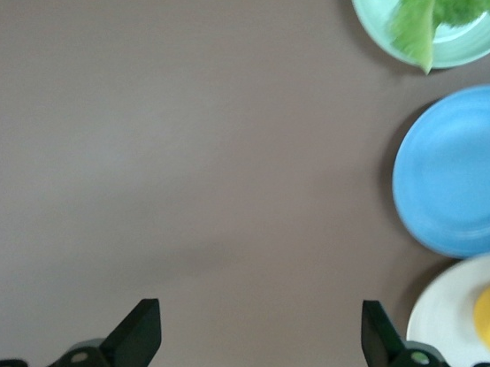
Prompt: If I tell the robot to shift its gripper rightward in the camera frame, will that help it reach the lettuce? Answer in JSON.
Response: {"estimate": "yes"}

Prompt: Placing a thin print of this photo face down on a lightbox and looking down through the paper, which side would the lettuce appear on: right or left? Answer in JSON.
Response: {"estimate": "left"}

